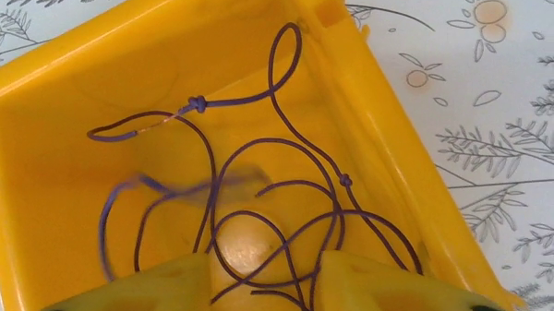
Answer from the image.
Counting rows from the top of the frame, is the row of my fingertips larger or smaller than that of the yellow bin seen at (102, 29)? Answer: larger
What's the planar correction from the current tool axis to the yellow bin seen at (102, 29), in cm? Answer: 4.9 cm left / 5.4 cm up
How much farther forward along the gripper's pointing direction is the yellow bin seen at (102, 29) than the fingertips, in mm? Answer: 42 mm
